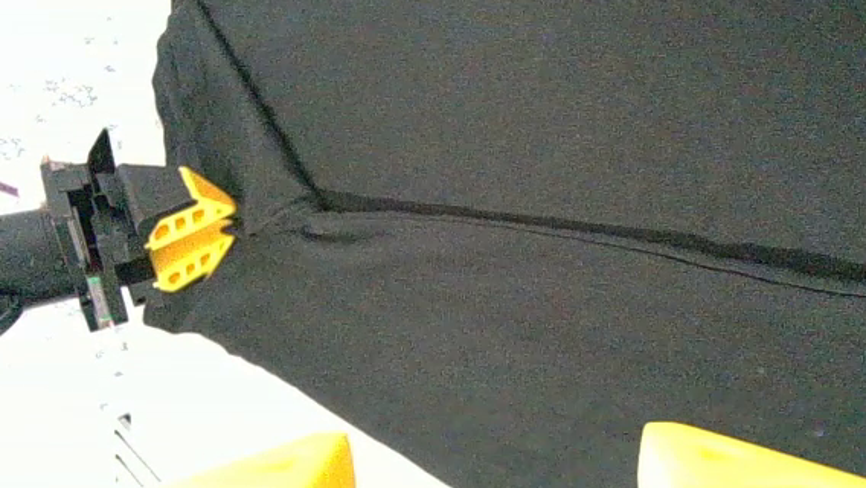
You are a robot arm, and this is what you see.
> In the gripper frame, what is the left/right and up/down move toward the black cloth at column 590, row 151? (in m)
right by 0.037, then up by 0.004
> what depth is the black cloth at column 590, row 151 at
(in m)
0.219
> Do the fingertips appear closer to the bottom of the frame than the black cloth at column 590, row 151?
yes
